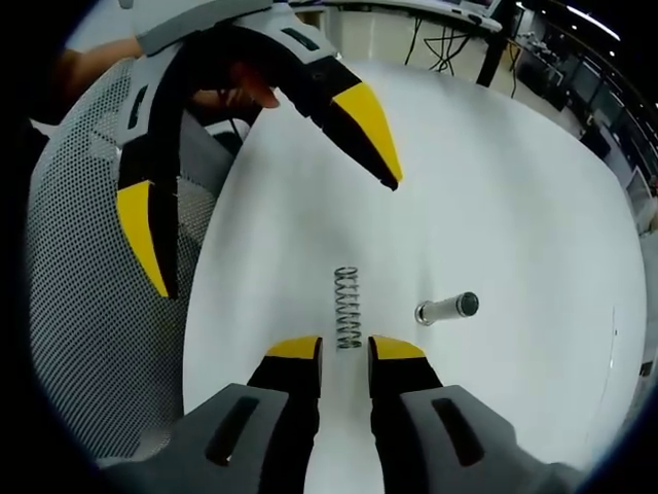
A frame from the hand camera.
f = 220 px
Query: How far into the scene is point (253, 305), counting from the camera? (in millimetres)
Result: roughly 138 millimetres
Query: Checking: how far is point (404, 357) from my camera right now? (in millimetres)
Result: roughly 77 millimetres
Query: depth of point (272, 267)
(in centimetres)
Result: roughly 14.9 centimetres
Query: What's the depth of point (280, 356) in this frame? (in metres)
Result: roughly 0.082 metres
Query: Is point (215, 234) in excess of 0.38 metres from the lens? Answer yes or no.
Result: no
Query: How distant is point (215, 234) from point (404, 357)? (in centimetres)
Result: roughly 16.2 centimetres
